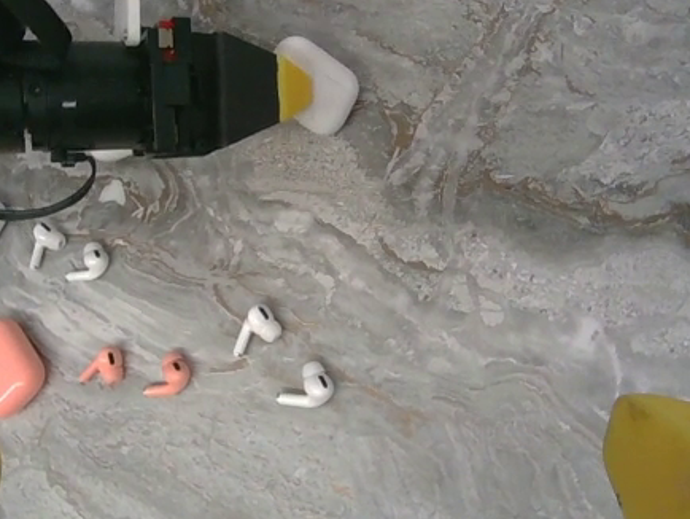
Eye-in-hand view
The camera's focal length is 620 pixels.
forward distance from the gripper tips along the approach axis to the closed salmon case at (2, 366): 0.231 m.
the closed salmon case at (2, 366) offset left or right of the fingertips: 0.181 m left.
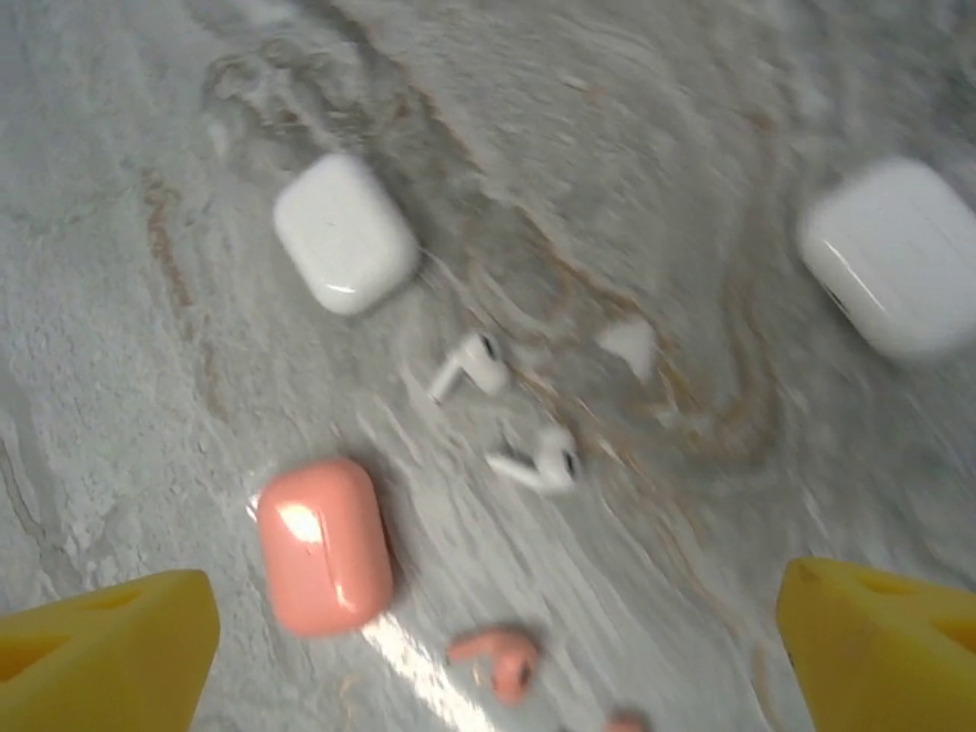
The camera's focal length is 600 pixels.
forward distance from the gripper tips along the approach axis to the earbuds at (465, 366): 0.123 m.
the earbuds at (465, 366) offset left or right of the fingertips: 0.009 m left.
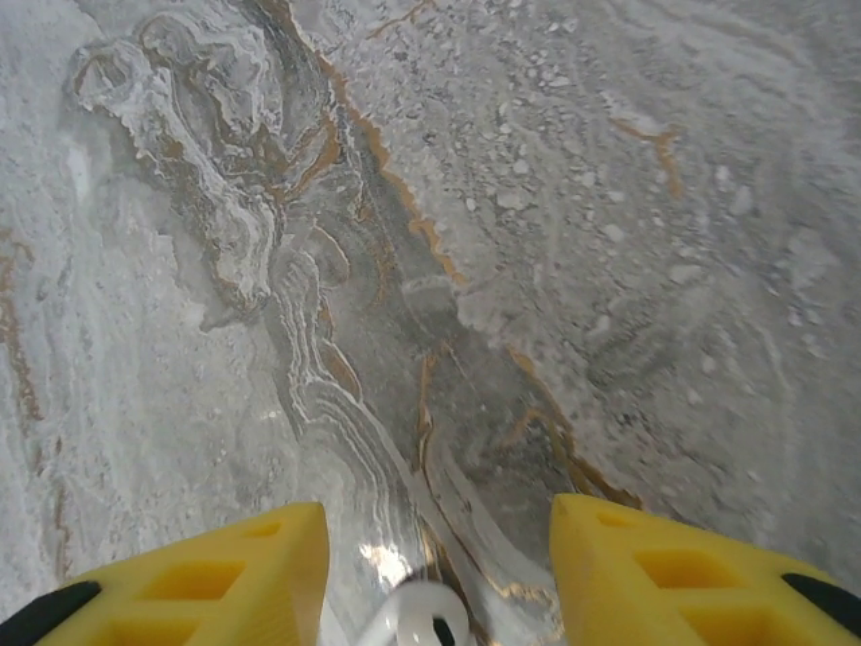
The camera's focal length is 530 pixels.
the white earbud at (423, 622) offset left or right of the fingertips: 0.003 m left.
